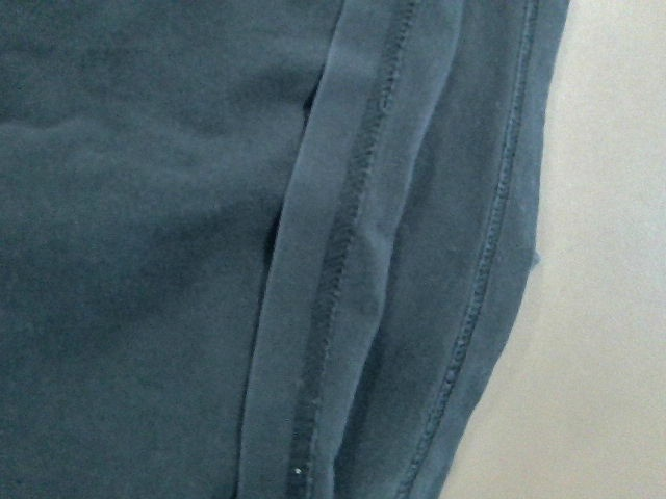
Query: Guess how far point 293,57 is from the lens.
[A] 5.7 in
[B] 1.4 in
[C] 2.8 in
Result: A
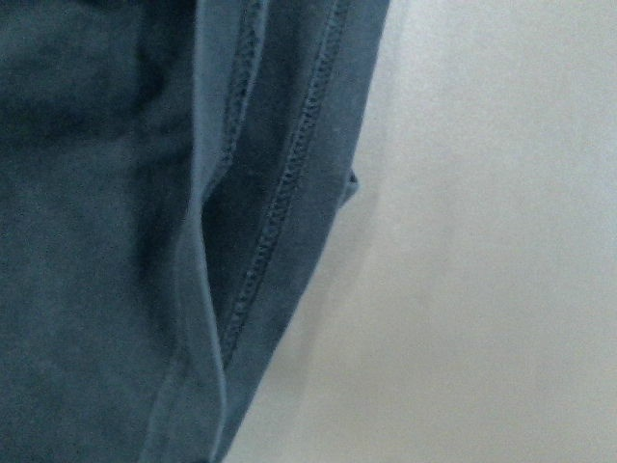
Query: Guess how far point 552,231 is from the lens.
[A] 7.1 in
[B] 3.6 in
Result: A
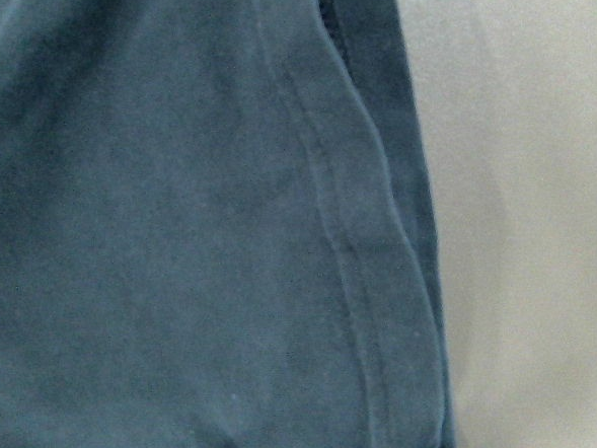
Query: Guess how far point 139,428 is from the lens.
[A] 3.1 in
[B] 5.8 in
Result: B
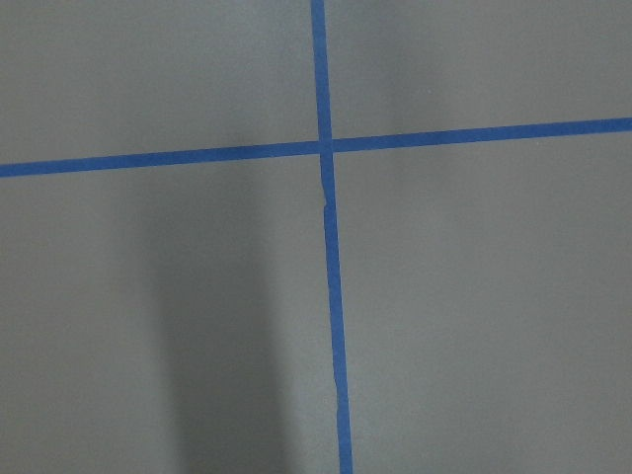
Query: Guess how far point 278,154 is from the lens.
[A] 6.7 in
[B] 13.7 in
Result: B
